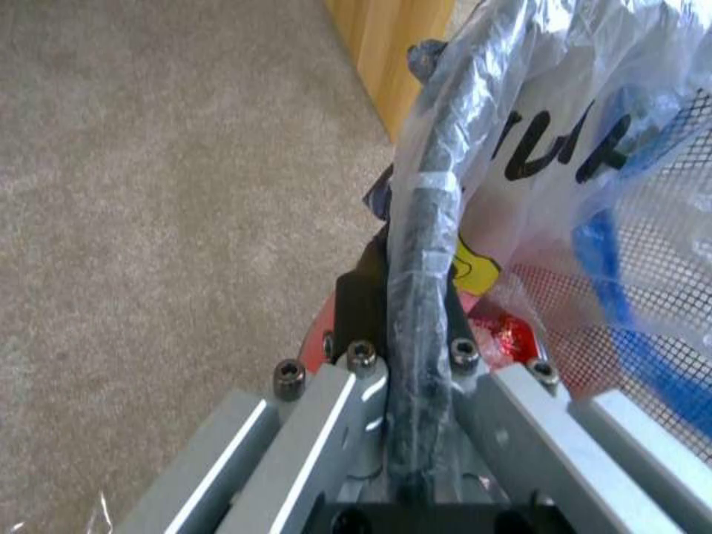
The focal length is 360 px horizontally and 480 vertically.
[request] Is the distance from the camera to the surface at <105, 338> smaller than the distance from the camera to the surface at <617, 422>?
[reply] No.
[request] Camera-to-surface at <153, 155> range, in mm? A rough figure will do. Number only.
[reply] 539
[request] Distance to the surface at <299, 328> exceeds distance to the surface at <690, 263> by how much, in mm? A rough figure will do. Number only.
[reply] 305
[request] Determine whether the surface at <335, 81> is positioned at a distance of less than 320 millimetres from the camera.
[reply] No.
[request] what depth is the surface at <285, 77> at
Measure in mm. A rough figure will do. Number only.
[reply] 673
